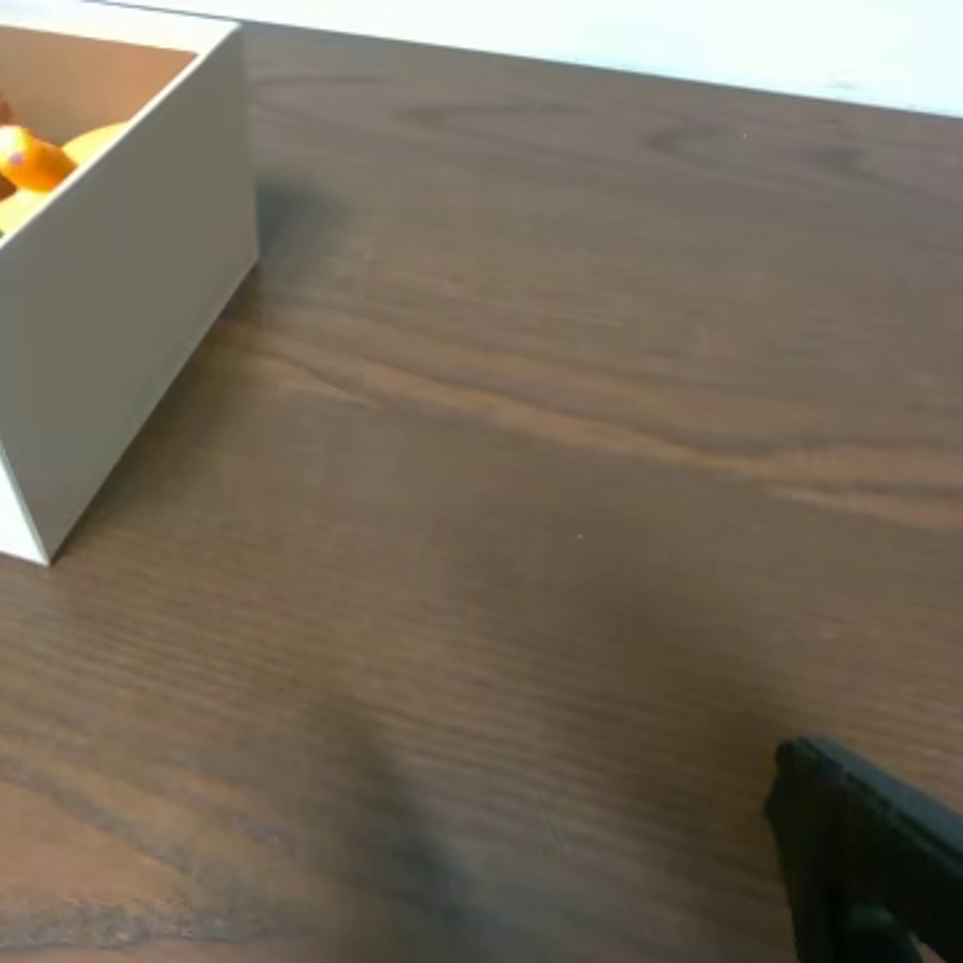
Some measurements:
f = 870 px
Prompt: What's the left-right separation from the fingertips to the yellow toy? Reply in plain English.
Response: Something like 10.8 cm left.

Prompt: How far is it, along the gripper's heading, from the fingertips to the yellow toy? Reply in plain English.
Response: 22.9 cm along the approach axis.

